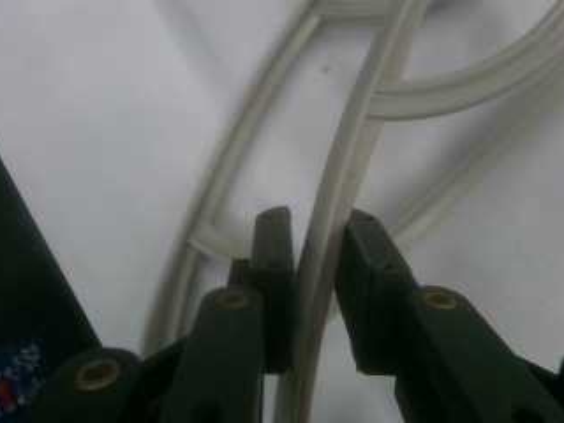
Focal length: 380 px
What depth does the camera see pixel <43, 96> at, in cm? 16.3 centimetres
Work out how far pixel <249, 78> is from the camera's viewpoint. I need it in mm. 159 millimetres
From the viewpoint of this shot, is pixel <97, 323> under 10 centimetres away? Nope
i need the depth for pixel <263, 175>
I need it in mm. 156 millimetres
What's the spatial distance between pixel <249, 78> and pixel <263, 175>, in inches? 1.6 inches
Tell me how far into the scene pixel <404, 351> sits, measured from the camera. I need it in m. 0.070 metres
